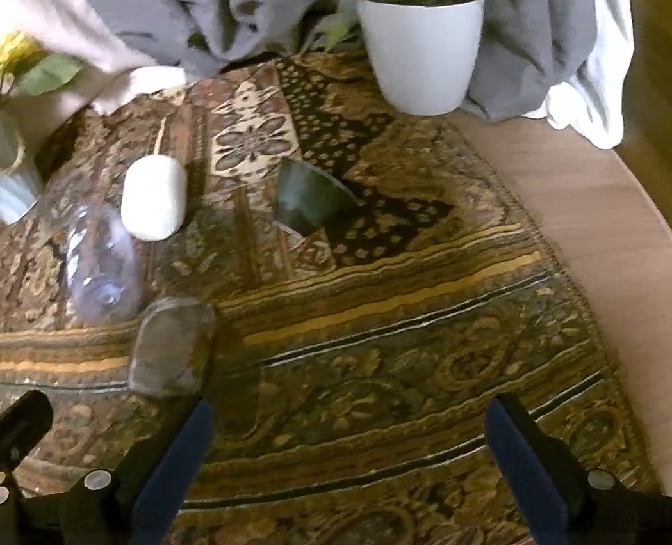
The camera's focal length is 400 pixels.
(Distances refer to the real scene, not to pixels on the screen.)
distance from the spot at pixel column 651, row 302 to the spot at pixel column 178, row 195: 17.8 in.
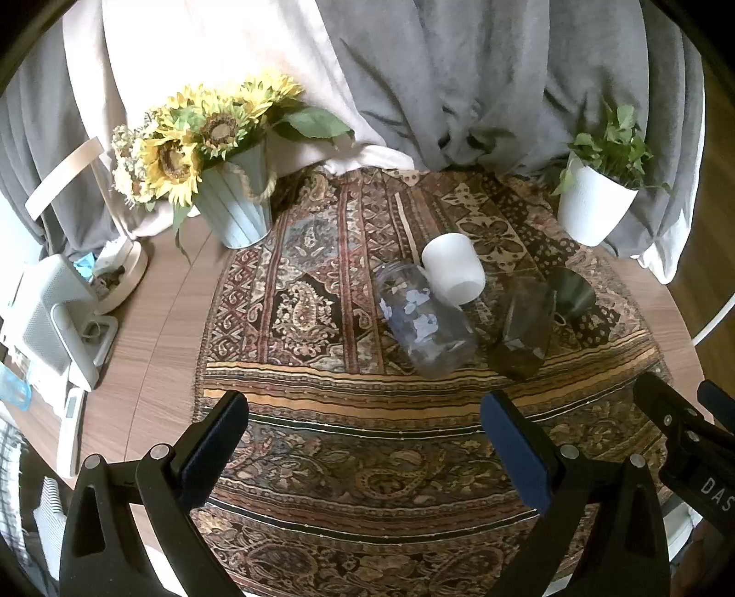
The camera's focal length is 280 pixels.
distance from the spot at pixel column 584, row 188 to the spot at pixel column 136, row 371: 29.4 in.
